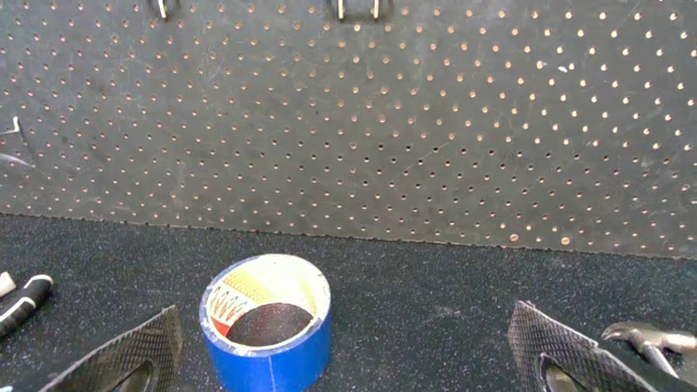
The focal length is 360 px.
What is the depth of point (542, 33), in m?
0.281
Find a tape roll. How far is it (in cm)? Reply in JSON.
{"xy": [265, 311], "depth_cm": 29.8}
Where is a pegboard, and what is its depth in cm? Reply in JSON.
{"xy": [477, 123], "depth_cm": 31.8}
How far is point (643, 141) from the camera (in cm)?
31.0
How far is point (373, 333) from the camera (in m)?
0.279
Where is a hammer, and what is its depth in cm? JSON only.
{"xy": [649, 339], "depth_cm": 25.8}
